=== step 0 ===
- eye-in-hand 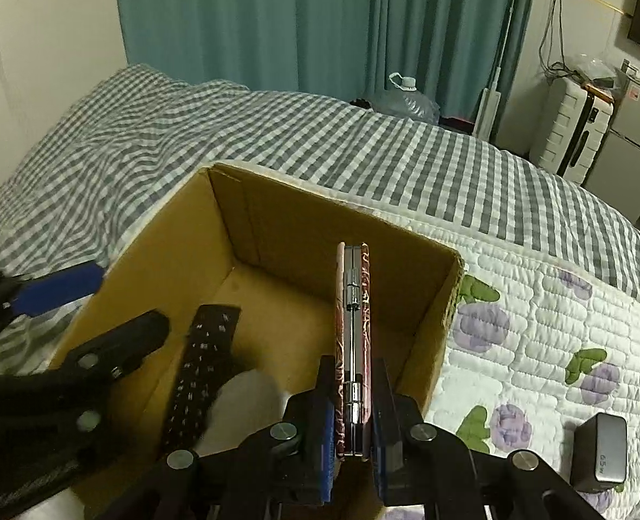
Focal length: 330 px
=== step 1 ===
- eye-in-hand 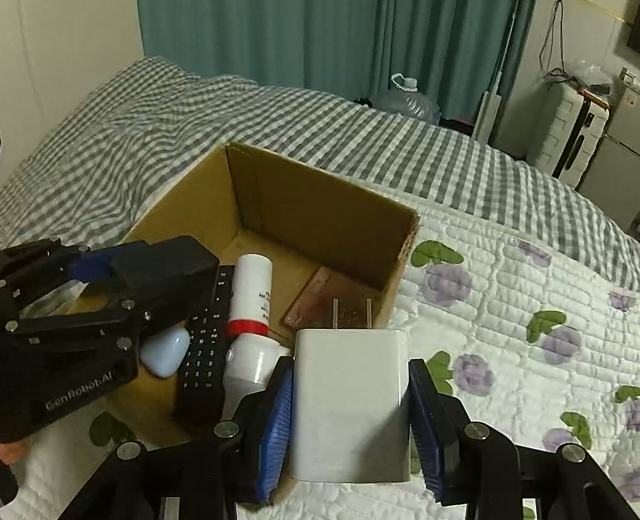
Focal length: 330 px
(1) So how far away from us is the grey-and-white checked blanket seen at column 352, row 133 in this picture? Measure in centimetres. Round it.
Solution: 45
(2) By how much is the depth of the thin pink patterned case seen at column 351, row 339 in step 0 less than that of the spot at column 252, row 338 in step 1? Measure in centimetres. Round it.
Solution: 15
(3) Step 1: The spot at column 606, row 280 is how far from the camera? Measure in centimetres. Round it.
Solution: 28
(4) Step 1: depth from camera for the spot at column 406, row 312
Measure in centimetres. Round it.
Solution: 31
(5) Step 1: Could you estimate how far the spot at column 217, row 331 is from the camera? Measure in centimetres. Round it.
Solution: 27
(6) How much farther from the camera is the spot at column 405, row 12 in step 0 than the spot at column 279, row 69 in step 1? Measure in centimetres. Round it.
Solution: 29
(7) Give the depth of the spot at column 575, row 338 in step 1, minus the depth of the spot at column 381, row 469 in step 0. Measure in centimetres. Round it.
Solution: 20
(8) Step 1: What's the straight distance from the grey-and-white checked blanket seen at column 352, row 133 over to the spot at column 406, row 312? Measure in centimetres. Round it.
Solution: 27
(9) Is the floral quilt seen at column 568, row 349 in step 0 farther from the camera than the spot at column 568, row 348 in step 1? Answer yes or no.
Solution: No
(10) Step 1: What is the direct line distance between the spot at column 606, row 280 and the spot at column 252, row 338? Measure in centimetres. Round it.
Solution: 39
